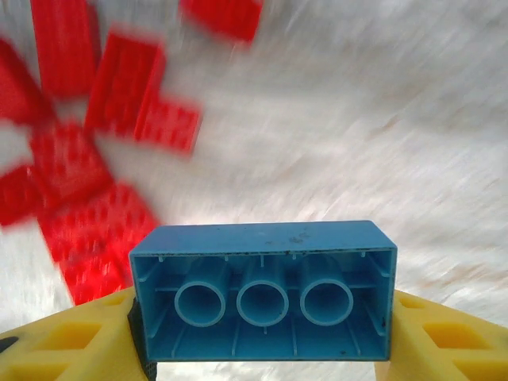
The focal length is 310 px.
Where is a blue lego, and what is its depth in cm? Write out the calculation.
Location: (294, 291)
Endpoints: (136, 291), (393, 290)
Size in the image = √((393 - 136)² + (291 - 290)²) = 257 px
True size ≈ 6.1 cm
Depth = focal length × true size / size in the image = 310 × 6.1 / 257 = 7.4 cm
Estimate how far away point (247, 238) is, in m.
0.079
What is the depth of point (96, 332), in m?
0.067
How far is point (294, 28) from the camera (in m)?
0.215
